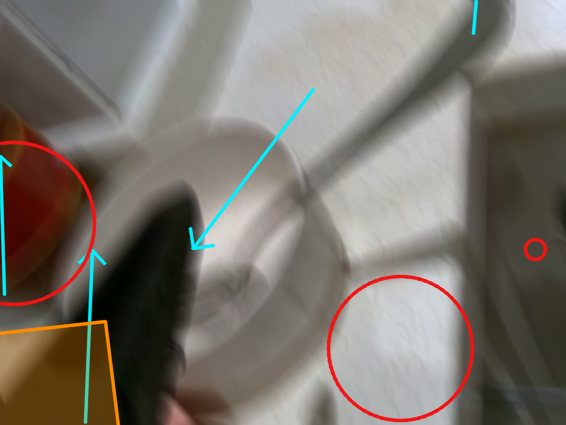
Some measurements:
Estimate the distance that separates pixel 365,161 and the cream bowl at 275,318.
around 113 mm
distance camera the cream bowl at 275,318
around 201 mm
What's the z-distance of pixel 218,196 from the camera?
around 279 mm
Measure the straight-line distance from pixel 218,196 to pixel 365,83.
around 111 mm
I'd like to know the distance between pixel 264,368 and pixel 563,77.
around 204 mm
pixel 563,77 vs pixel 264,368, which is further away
pixel 563,77
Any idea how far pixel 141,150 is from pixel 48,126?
around 69 mm
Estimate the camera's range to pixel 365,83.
around 321 mm
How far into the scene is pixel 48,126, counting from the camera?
around 349 mm
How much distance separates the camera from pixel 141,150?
around 323 mm
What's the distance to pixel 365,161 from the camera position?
around 282 mm
